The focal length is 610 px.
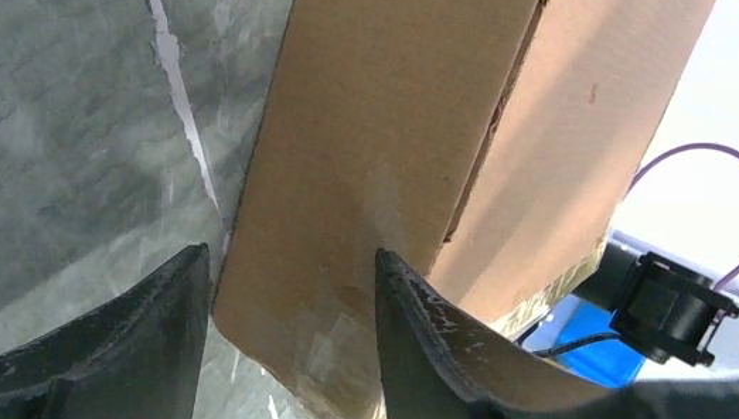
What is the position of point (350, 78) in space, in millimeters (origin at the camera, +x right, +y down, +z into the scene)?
(-5, -33, 154)

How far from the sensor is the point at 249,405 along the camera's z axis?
24.4 centimetres

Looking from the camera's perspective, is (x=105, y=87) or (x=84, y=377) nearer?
(x=84, y=377)

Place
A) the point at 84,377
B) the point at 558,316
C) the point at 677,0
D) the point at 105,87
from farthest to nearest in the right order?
the point at 558,316
the point at 677,0
the point at 105,87
the point at 84,377

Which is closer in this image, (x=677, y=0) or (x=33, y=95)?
(x=33, y=95)

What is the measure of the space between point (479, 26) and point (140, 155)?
0.083 m

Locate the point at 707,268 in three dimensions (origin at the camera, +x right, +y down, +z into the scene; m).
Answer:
(0.473, 0.082, 0.902)

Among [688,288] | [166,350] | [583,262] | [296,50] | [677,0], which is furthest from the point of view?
[688,288]

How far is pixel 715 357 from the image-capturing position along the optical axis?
1.769 feet

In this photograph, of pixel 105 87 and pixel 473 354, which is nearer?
pixel 473 354

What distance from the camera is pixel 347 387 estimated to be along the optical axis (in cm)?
16.4

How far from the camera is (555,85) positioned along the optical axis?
0.166m

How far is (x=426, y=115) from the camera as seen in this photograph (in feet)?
0.479

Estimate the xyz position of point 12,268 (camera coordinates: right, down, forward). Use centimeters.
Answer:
(-7.7, 1.3, 12.5)

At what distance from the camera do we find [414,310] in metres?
0.103

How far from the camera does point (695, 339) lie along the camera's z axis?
1.793 ft

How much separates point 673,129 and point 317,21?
0.763 meters

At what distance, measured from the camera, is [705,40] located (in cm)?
71.3

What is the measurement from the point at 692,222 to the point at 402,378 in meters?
0.892

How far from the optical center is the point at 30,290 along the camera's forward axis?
5.18 inches

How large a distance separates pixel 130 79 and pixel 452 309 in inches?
3.29

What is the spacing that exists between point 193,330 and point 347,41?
79 millimetres

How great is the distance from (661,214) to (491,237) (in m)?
0.813
